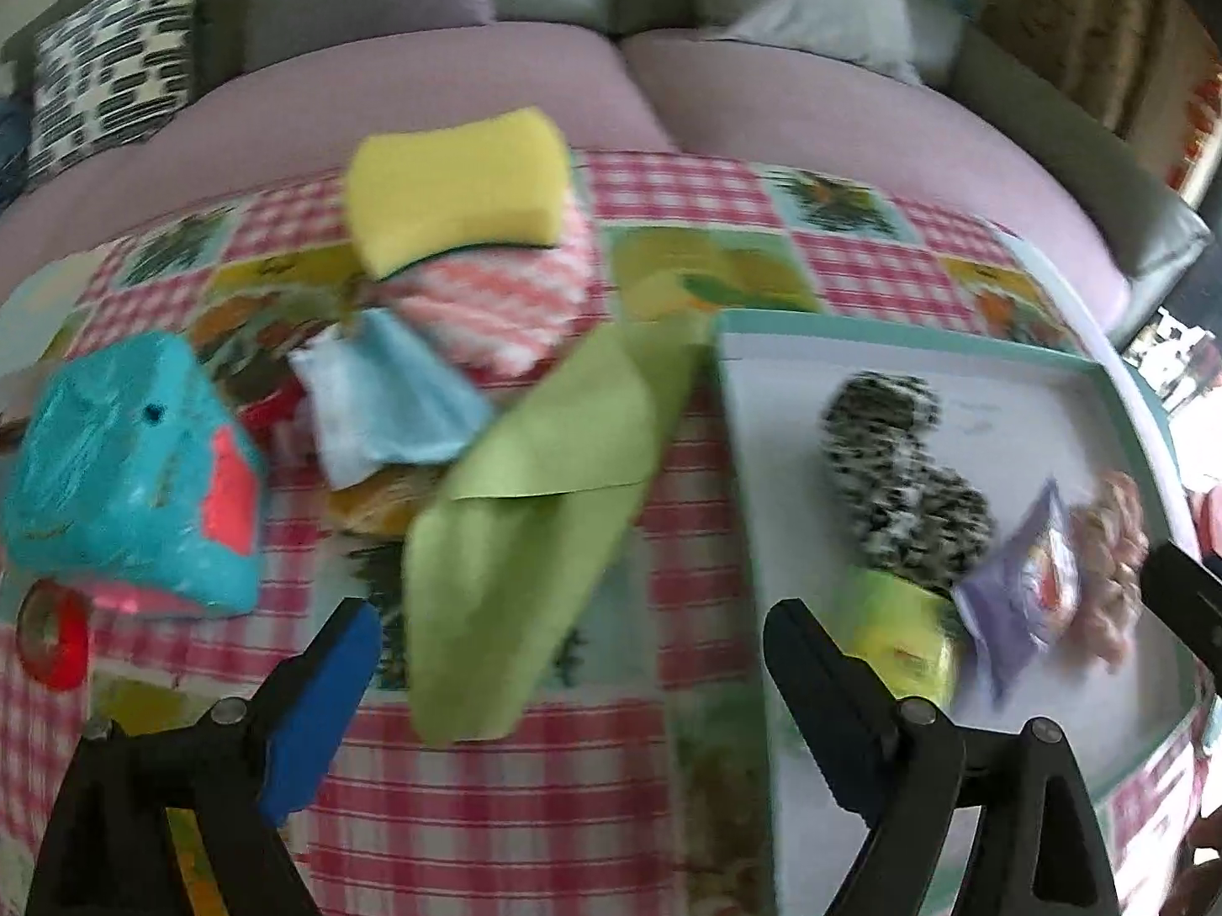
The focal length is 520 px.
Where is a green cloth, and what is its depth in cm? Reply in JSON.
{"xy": [521, 509], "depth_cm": 17.5}
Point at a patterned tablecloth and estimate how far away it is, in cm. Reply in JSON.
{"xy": [488, 812], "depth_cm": 13.7}
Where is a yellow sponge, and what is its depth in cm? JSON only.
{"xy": [454, 189], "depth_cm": 18.8}
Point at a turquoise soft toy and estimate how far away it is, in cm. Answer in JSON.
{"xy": [134, 475], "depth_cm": 10.1}
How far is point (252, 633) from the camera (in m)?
0.162
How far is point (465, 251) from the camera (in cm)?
21.3
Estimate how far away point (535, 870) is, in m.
0.127
